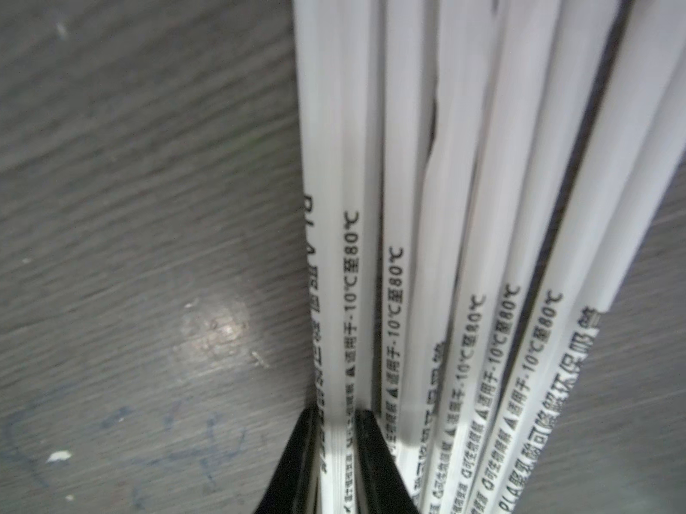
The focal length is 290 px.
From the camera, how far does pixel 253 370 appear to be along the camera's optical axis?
86 millimetres

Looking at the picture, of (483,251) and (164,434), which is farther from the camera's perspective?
(164,434)

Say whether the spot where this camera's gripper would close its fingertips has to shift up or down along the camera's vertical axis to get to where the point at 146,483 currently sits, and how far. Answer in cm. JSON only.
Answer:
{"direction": "down", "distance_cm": 2.7}

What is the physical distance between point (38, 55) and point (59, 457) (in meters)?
0.116

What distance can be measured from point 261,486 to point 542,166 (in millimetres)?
134

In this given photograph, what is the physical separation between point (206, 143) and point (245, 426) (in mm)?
83

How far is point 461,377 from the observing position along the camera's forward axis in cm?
8.1

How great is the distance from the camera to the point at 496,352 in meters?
0.079

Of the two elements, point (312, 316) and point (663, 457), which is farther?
point (663, 457)

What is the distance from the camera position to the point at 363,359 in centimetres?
8.1

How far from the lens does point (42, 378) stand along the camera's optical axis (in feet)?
0.280

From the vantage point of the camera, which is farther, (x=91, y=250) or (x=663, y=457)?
(x=663, y=457)

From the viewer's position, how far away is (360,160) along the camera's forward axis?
6.0 cm

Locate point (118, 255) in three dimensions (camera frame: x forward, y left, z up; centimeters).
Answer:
(7.1, 5.4, 0.0)

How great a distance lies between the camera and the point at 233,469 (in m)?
0.105

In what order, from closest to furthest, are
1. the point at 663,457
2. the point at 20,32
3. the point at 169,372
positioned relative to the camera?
1. the point at 20,32
2. the point at 169,372
3. the point at 663,457

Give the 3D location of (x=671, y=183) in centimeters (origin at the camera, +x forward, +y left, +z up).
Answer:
(6.8, -7.8, 1.6)

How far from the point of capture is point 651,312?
8.3cm

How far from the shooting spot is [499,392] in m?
0.086

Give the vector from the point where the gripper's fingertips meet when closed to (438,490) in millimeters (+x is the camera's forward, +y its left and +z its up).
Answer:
(11, -34, -30)

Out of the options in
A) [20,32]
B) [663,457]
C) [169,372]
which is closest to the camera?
[20,32]

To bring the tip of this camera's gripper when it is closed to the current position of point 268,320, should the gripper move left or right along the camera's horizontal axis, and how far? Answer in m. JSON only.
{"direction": "left", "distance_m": 0.022}

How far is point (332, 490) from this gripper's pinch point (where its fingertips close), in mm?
25

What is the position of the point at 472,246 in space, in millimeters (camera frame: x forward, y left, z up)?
(67, -30, 2)

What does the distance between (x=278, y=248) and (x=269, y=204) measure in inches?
0.41

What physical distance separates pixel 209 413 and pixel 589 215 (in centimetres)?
11.7

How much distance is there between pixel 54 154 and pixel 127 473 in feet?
0.341
